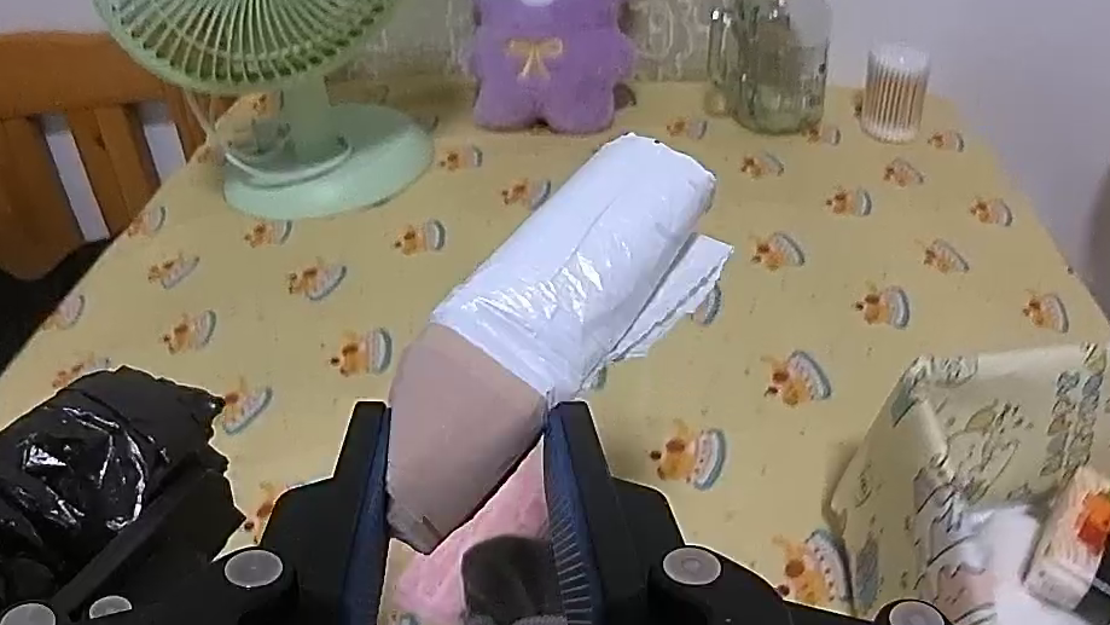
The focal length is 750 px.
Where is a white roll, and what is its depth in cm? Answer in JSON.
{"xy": [582, 256], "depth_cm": 13.3}
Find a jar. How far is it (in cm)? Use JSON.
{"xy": [776, 39], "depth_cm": 53.9}
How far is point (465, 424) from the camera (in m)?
0.117
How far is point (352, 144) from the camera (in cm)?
59.6
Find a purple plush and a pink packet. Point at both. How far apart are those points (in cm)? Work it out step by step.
Purple plush: pixel (552, 15), depth ≈ 57.4 cm
Pink packet: pixel (440, 583), depth ≈ 27.6 cm
Gap across the image ≈ 32.5 cm
Depth gap = 57.4 - 27.6 = 29.8 cm
Straight-line distance = √(gap across the image² + depth gap²) = √(32.5² + 29.8²) = 44.1 cm
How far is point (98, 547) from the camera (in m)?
0.113
